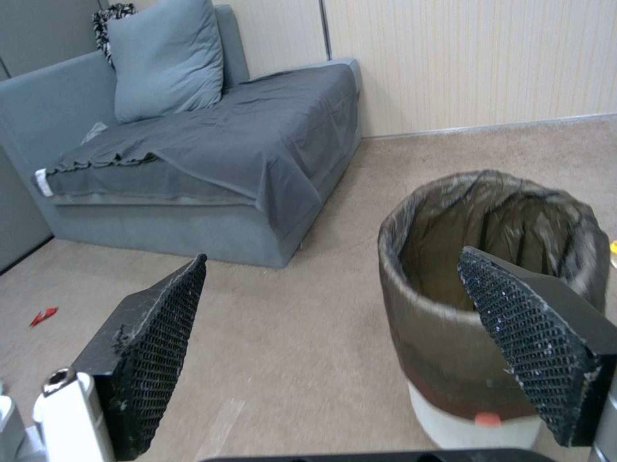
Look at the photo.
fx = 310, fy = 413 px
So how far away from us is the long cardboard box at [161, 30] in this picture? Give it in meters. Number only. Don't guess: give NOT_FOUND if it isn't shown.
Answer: NOT_FOUND
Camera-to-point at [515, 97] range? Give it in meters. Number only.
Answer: 1.21
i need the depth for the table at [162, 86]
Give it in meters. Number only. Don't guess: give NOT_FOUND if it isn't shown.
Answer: NOT_FOUND
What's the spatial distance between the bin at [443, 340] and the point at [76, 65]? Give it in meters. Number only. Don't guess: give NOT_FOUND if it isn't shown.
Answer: 1.78
